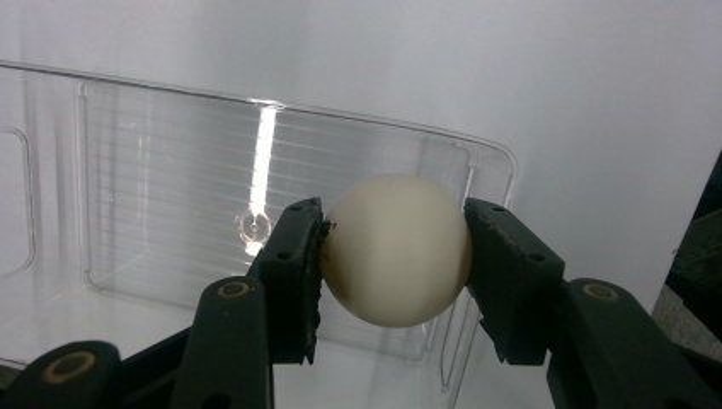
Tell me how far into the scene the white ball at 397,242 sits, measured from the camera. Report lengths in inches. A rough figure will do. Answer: 3 in.
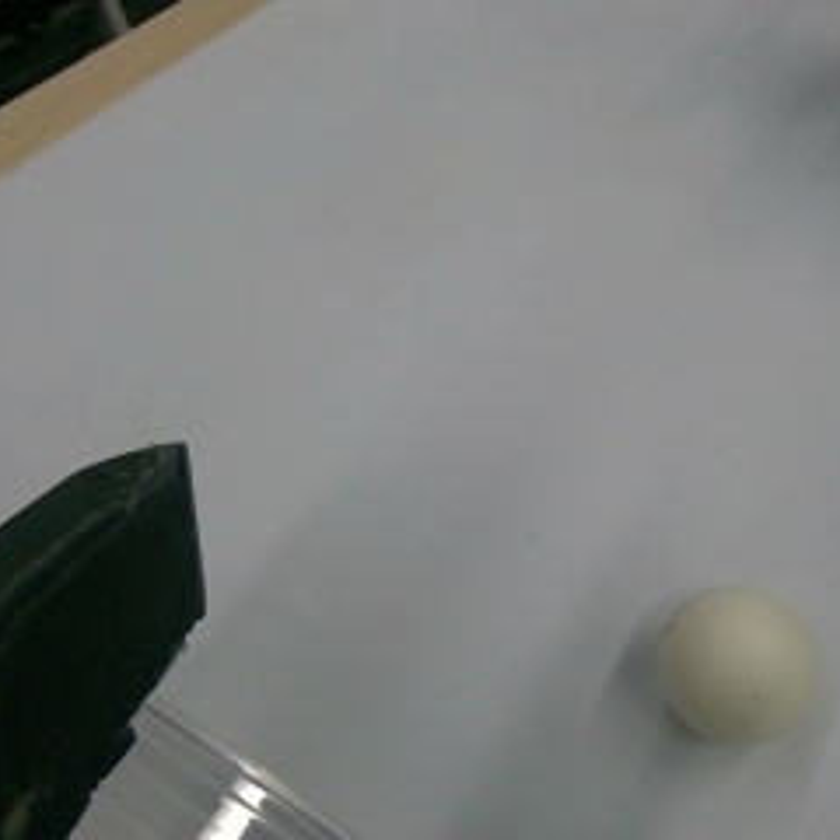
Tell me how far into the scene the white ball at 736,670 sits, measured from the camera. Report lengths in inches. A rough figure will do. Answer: 7 in.
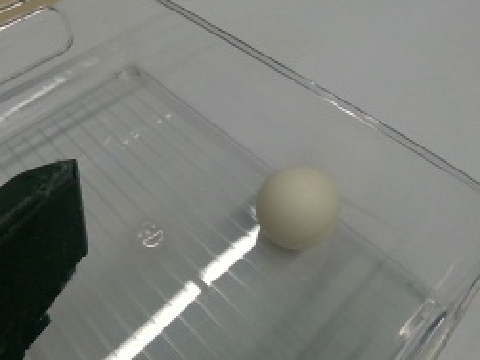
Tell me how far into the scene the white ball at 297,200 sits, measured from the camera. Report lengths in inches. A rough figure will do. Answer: 8 in.
